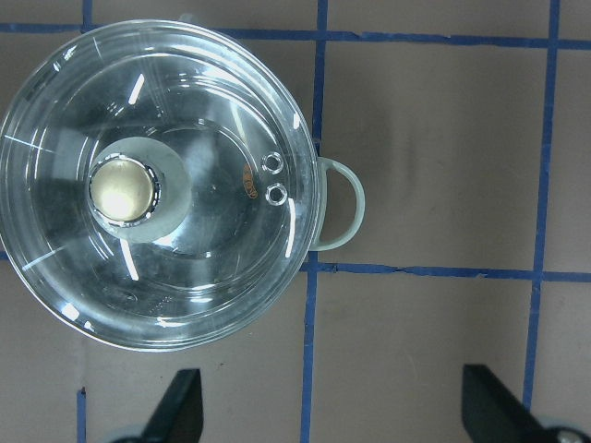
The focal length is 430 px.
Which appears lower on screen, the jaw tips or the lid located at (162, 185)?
The jaw tips are lower in the photo.

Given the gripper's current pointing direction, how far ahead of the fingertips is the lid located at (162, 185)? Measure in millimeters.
About 112mm along the axis.

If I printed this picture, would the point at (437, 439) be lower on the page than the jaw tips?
Yes.

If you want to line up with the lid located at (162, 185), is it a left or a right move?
Should be left.

